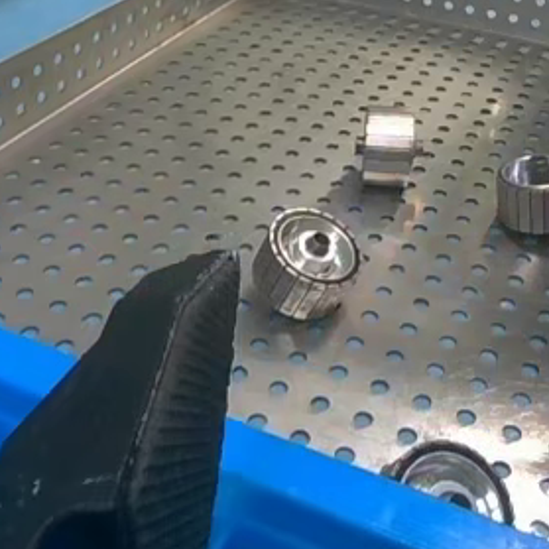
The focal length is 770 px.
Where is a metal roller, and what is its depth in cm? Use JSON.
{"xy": [307, 254], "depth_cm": 27.1}
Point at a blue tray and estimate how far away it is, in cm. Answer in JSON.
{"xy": [307, 516], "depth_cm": 15.1}
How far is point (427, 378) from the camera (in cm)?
25.7
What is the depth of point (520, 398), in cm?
25.3
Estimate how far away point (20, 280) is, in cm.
28.9
